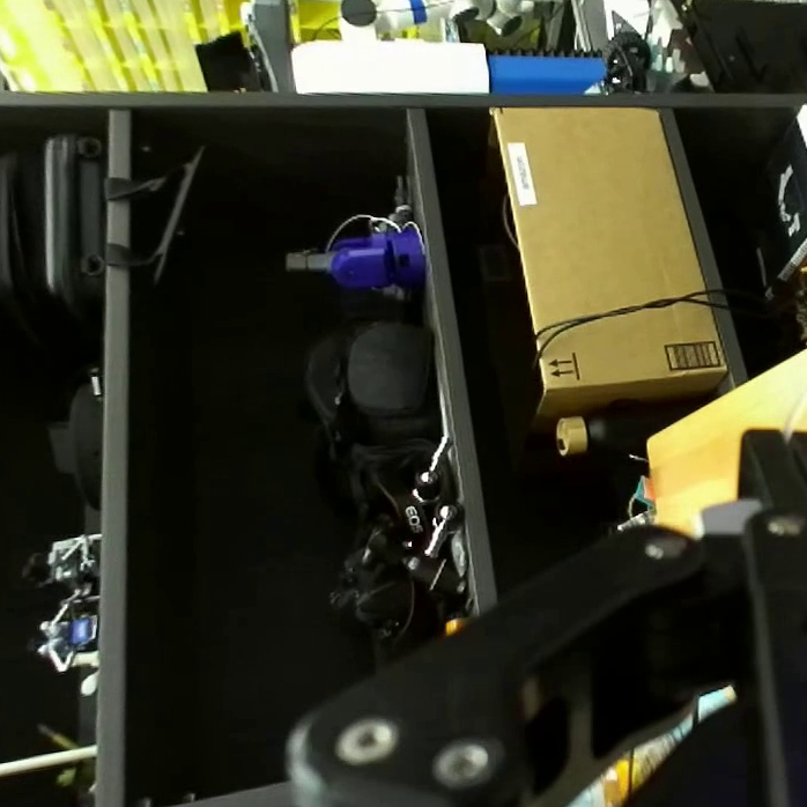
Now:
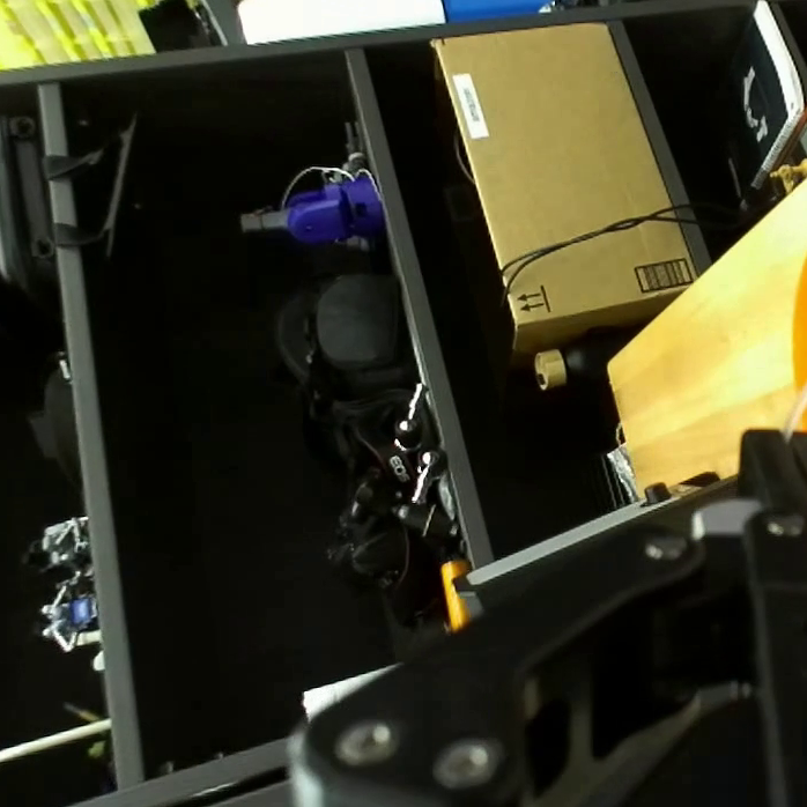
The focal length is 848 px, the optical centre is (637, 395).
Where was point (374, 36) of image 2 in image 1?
[433, 98]
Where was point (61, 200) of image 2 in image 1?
[118, 221]
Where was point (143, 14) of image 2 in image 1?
[199, 48]
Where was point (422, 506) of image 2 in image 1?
[433, 560]
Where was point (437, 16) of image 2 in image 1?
[484, 84]
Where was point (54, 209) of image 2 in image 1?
[110, 229]
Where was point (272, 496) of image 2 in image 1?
[275, 532]
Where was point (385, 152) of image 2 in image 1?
[436, 208]
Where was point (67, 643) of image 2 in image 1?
[62, 663]
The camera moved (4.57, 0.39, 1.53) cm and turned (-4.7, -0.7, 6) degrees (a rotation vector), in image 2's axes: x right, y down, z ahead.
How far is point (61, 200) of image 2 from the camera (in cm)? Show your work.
In image 1: (118, 221)
Lens distortion: small
With the camera's turn undone = (118, 221) rotated by (4.7, 0.7, -6) degrees = (104, 205)
Parallax in x = 104 - 61 = 43 px
Pixels from centre = 104 - 637 = -533 px
Depth = (focal length * move right - pixels from centre * move ahead) / parallax = (848 * 4.57 - (-533) * 1.53) / 43 = (3875.36 - (-815.49)) / 43 = 4690.85 / 43 = 109.1 cm
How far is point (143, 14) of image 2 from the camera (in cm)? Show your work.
In image 1: (199, 48)
Lens distortion: small
With the camera's turn undone = (199, 48) rotated by (4.7, 0.7, -6) degrees = (158, 16)
Parallax in x = 158 - 143 = 15 px
Pixels from centre = 158 - 637 = -479 px
Depth = (focal length * move right - pixels from centre * move ahead) / parallax = (848 * 4.57 - (-479) * 1.53) / 15 = (3875.36 - (-732.87)) / 15 = 4608.23 / 15 = 307.2 cm
